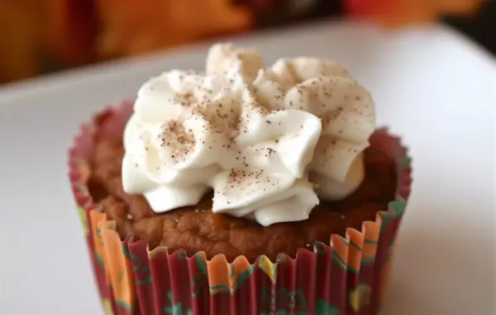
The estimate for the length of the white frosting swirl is 49 mm.
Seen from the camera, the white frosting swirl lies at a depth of 194 mm.
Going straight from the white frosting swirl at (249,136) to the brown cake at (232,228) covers 18 mm.
